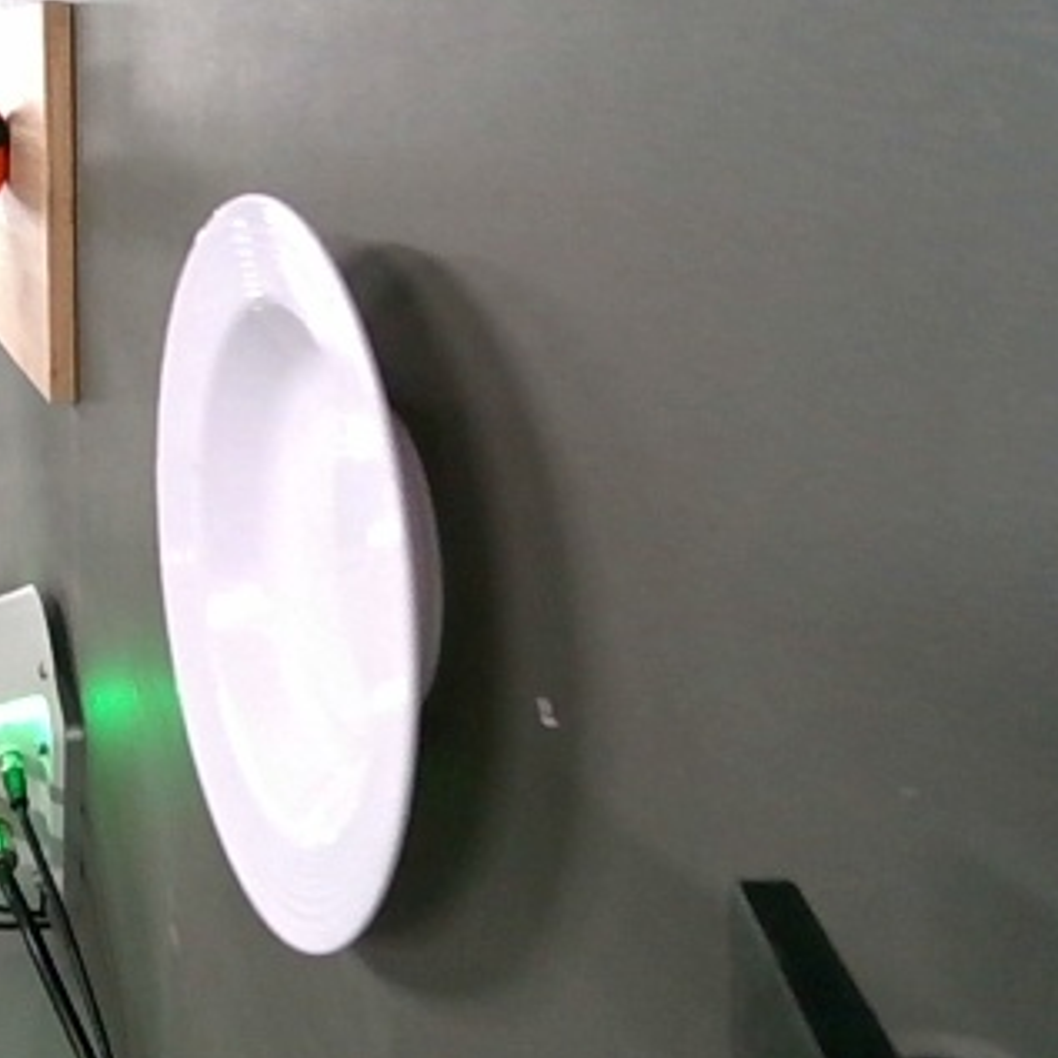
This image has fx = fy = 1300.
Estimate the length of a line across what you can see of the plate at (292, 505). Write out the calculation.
Physical size ≈ 20.3 cm
Edges: (253, 200), (346, 945)
Size in the image = √((346 − 253)² + (945 − 200)²) = 751 px
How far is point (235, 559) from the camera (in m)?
0.451
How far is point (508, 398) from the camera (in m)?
0.310
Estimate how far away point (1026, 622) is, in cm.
18.2
